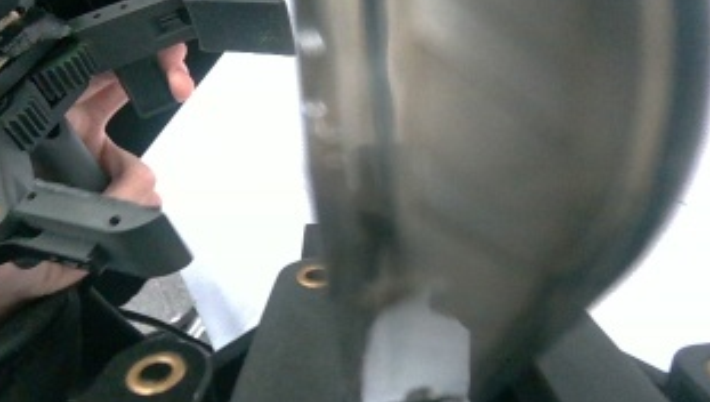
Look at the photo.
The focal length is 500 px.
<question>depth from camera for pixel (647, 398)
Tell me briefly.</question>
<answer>About 0.057 m from the camera.</answer>
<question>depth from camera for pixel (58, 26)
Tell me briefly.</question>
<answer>About 0.164 m from the camera.</answer>
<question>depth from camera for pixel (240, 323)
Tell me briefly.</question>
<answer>About 0.295 m from the camera.</answer>
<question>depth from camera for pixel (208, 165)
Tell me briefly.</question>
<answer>About 0.392 m from the camera.</answer>
